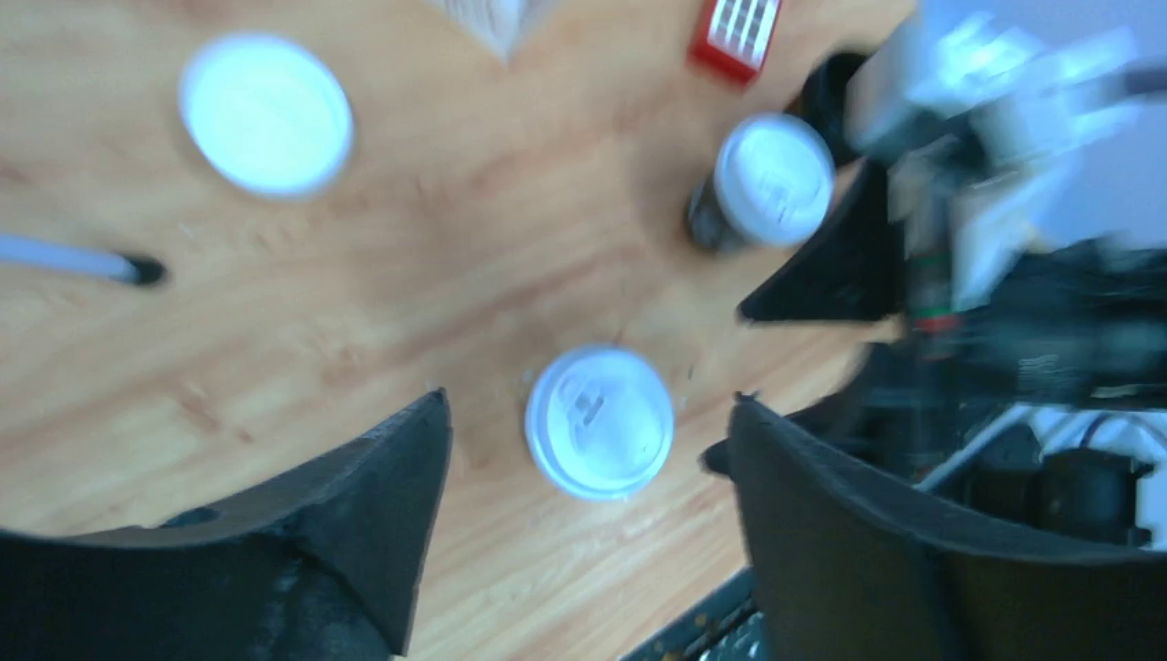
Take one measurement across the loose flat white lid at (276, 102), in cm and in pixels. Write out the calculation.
Physical size ~ 9.4 cm
Edge pixels: (213, 166), (319, 60)
Size in pixels = sqrt((319 - 213)**2 + (166 - 60)**2) = 150 px
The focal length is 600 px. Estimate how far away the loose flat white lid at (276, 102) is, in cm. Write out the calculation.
Distance = focal length * physical size / size in pixels = 600 * 9.4 / 150 = 37.6 cm
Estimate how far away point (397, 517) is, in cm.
10.8
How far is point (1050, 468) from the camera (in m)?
0.459
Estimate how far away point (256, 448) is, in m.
0.374
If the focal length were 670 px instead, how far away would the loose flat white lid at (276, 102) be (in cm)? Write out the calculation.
Distance = focal length * physical size / size in pixels = 670 * 9.4 / 150 = 42.0 cm
